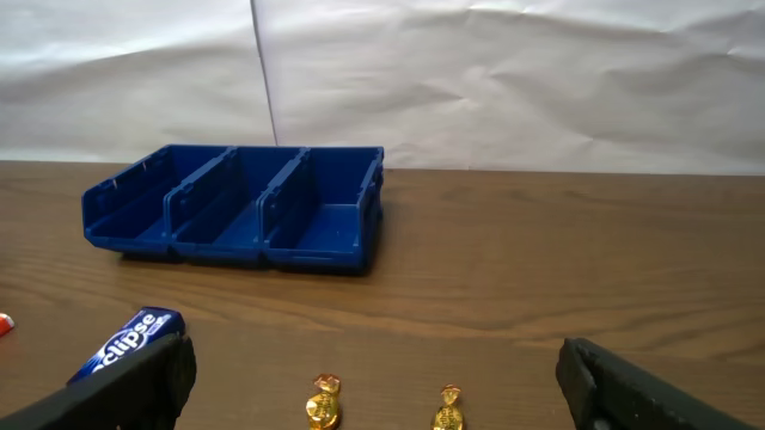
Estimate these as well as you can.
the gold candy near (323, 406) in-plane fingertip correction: Left by 4 cm, then down by 16 cm.
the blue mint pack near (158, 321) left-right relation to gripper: Left.
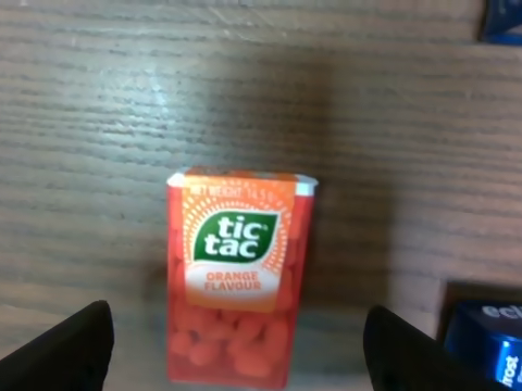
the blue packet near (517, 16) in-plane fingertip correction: Right by 7 cm, then up by 8 cm.
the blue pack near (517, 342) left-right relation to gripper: Right.
